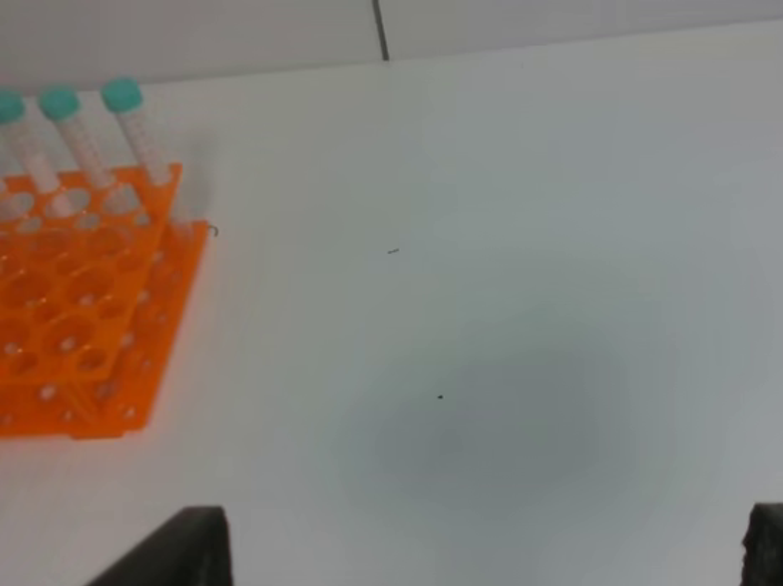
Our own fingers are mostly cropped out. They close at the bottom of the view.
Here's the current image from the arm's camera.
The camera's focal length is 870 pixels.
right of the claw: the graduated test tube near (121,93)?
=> no
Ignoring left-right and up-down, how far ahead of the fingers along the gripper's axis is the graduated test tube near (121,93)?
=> 40.3cm in the pointing direction.
